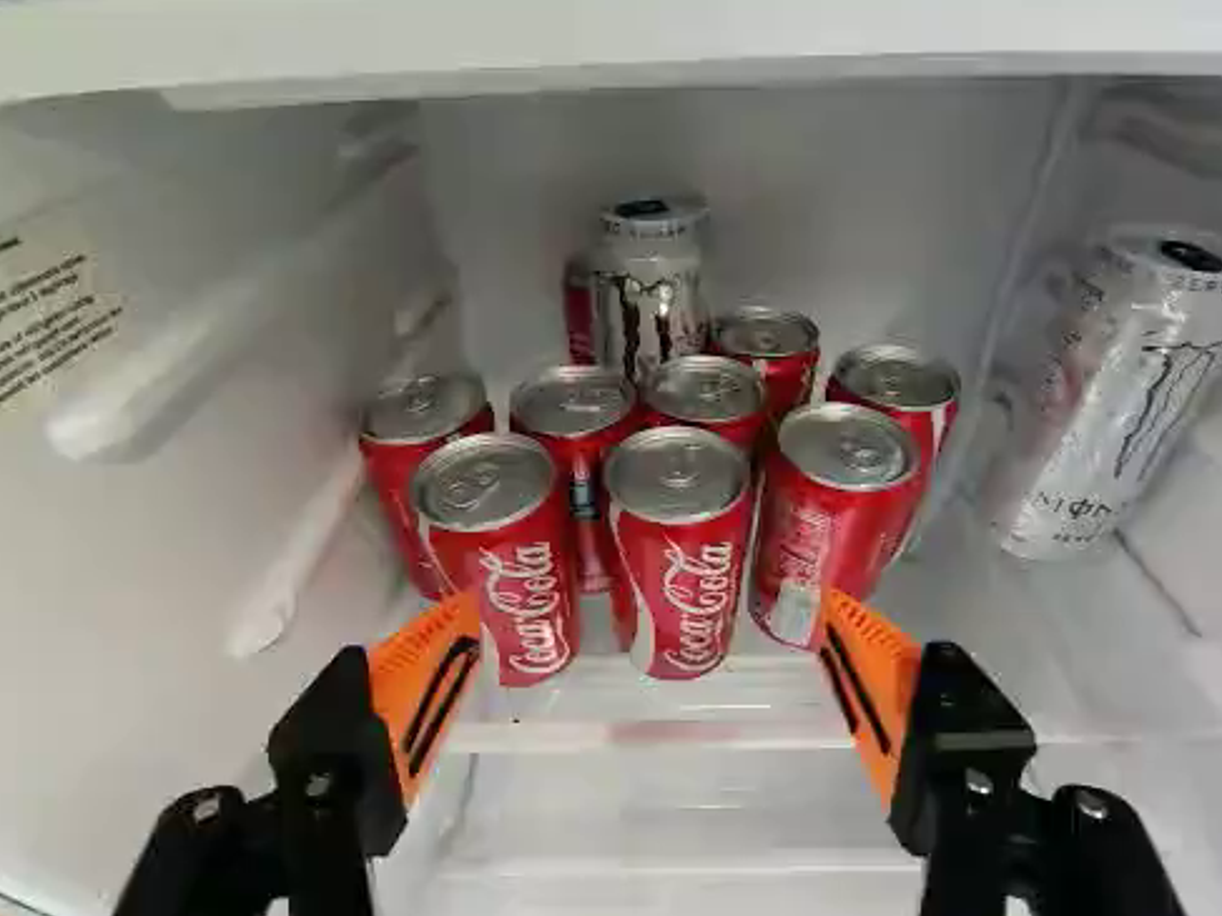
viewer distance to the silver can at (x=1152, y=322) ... 22.8 cm
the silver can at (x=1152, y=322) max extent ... 15.5 cm
